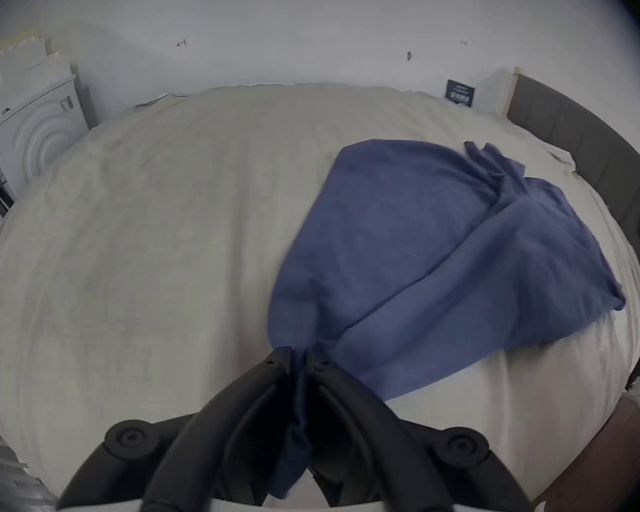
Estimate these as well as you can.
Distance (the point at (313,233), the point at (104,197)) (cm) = 30
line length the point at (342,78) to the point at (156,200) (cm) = 94
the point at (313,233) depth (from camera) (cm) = 19
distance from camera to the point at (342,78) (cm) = 77
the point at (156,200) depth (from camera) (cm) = 21
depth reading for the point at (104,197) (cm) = 21
